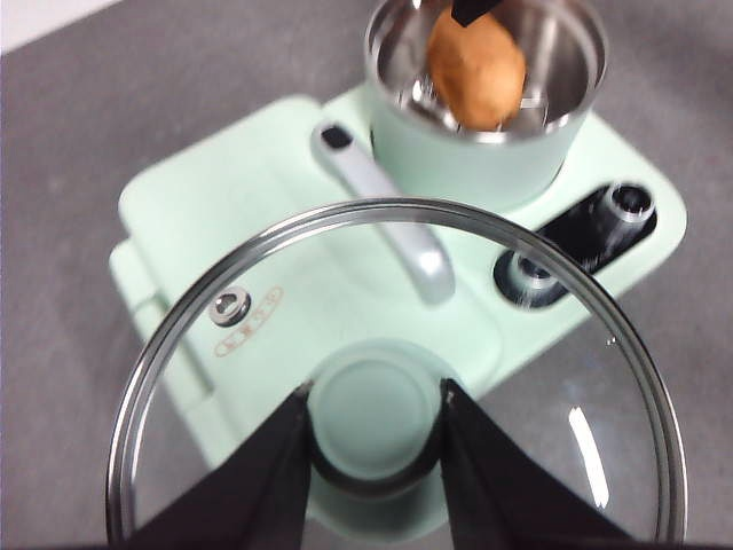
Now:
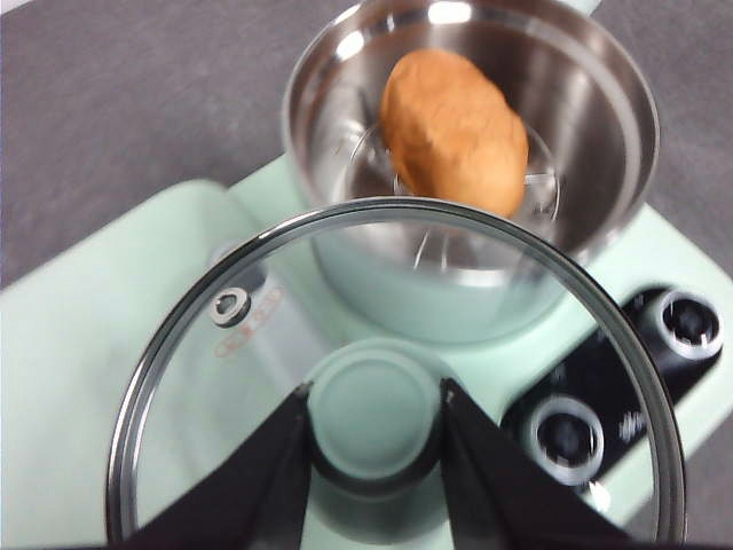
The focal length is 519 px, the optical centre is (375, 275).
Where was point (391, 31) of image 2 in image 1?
out of view
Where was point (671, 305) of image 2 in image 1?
[619, 188]
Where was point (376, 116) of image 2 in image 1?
[424, 50]
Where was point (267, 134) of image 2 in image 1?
[336, 84]
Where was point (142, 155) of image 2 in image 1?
[243, 95]
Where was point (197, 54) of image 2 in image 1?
[284, 25]
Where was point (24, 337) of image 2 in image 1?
[187, 182]
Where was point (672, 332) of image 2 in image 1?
[618, 204]
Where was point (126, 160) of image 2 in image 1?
[231, 98]
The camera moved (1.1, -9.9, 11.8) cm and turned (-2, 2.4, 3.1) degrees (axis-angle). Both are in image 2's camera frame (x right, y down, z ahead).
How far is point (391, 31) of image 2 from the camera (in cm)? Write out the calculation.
Same point in image 1: out of view, so can't triangulate
Depth ≈ 24.8 cm
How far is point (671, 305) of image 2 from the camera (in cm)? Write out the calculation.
Same point in image 1: (619, 188)
Lens distortion: small
Corrected for the turn = (619, 188) rotated by (2, -2.4, -3.1) degrees = (589, 159)
Shift in y = 159 - 305 = -146 px
Pixels from centre = 159 - 275 = -116 px
Depth = (focal length × move down - pixels from centre × move ahead) / shift = (519 × (-9.9) - (-116) × 11.8) / (-146) = (-5138.1 - (-1368.8)) / (-146) = -3769.3 / (-146) = 25.8 cm
